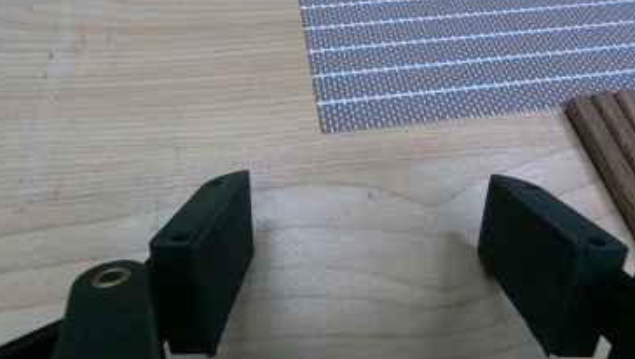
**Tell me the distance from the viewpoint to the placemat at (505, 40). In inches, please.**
5.6 inches, roughly.

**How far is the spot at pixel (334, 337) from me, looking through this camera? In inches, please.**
It's 3.6 inches away.

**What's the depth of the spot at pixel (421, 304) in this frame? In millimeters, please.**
That's 96 millimeters.

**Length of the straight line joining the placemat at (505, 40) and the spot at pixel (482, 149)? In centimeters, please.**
I'd say 5.4 centimeters.

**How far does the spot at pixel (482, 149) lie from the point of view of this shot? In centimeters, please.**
Roughly 11.9 centimeters from the viewpoint.

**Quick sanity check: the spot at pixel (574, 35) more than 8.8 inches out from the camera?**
No.

